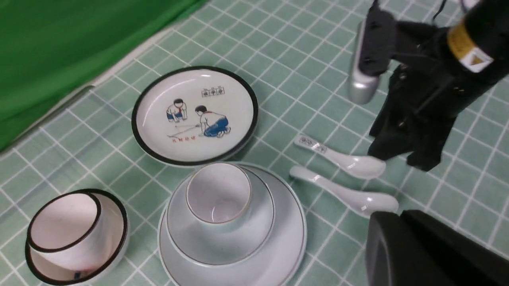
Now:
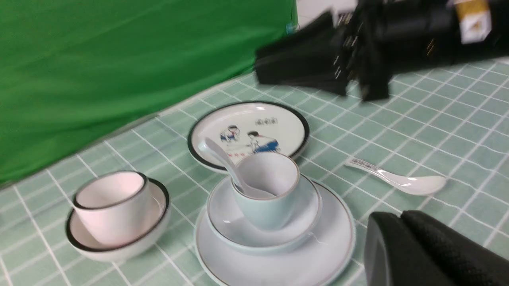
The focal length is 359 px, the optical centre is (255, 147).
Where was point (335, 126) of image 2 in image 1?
[283, 93]
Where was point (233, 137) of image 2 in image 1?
[180, 115]
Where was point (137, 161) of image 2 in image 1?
[82, 153]
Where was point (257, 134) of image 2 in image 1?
[205, 110]
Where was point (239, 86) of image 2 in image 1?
[177, 37]
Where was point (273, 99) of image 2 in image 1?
[216, 56]
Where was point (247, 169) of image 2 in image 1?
[199, 183]
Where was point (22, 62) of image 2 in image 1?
out of view
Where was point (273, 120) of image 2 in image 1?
[220, 90]
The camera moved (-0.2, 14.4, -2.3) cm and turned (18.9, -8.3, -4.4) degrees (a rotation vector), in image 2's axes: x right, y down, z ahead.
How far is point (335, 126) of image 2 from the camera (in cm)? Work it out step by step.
Match in image 1: (283, 93)
Lens distortion: small
Without the rotation = (283, 93) rotated by (-18.9, 8.3, 4.4) degrees = (337, 217)
Disparity in y = 217 - 126 = 91 px
Pixels from centre = 217 - 147 = 70 px
Depth = (focal length * move down - pixels from centre * move ahead) / disparity = (359 * 14.4 - 70 * (-2.3)) / 91 = (5169.6 - (-161)) / 91 = 5330.6 / 91 = 58.6 cm
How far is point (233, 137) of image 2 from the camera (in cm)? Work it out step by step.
Match in image 1: (180, 115)
Lens distortion: small
Without the rotation = (180, 115) rotated by (-18.9, 8.3, 4.4) degrees = (230, 231)
Disparity in y = 231 - 137 = 94 px
Pixels from centre = 231 - 147 = 84 px
Depth = (focal length * move down - pixels from centre * move ahead) / disparity = (359 * 14.4 - 84 * (-2.3)) / 94 = (5169.6 - (-193.2)) / 94 = 5362.8 / 94 = 57.1 cm
